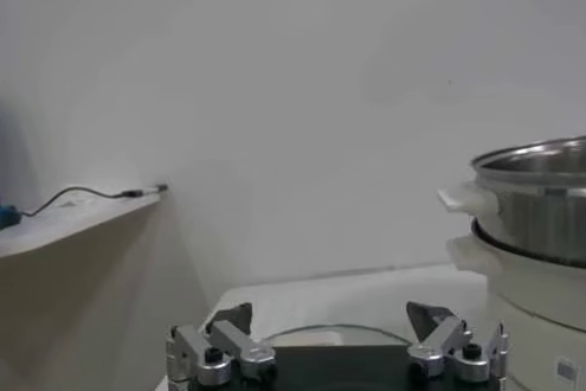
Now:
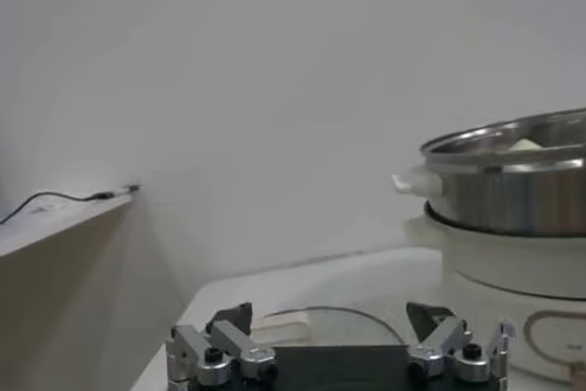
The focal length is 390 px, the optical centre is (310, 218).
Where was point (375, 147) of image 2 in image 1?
[413, 159]
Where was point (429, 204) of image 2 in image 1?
[477, 222]
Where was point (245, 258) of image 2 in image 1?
[270, 266]
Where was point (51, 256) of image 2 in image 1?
[77, 251]
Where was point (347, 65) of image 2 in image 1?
[388, 73]
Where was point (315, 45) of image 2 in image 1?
[356, 51]
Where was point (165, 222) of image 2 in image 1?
[191, 224]
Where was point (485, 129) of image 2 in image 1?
[544, 146]
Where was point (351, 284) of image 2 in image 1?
[380, 302]
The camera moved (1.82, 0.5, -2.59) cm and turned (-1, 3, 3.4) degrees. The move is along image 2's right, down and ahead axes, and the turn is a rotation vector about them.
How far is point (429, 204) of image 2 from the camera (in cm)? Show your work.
In image 1: (477, 222)
Lens distortion: small
Corrected for the turn = (477, 222) rotated by (1, -3, -3.4) degrees = (453, 206)
Disparity in x = 453 - 429 = 24 px
Pixels from centre = 453 - 310 = 143 px
Depth = (focal length · move right - pixels from centre · move ahead) / disparity = (390 · 1.82 - 143 · (-2.59)) / 24 = (709.8 - (-370.37)) / 24 = 1080.17 / 24 = 45.0 cm
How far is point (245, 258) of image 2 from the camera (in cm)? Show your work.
In image 1: (270, 266)
Lens distortion: small
Corrected for the turn = (270, 266) rotated by (1, -3, -3.4) degrees = (252, 262)
Disparity in x = 252 - 245 = 7 px, too small to triangulate
Depth by eye ≈ 78.8 cm
